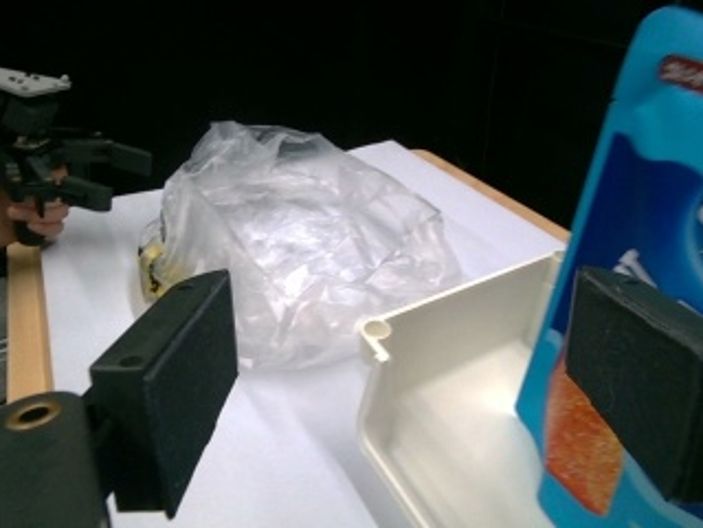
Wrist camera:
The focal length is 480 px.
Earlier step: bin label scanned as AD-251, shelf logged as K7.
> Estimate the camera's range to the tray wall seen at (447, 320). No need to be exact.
Roughly 338 millimeters.
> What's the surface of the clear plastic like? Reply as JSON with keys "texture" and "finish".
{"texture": "crinkled", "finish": "shiny"}
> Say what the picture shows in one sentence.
Black gripper fingers are in front of a white-topped table holding a crumpled clear plastic bag, an off-white bin and a blue package.
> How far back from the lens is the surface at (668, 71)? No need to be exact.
Close to 193 millimeters.
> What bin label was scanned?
AD-251
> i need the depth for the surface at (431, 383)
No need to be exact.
Roughly 362 millimeters.
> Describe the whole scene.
A white-covered table with wooden edges stands against a very dark background. On it are a crumpled clear plastic bag and an open off-white bin, with a blue package at the right between the gripper's black fingers. At the left edge, a hand is visible beside another black gripper-like device.
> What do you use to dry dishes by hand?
A tea towel
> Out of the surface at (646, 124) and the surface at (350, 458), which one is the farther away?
That's the surface at (350, 458).
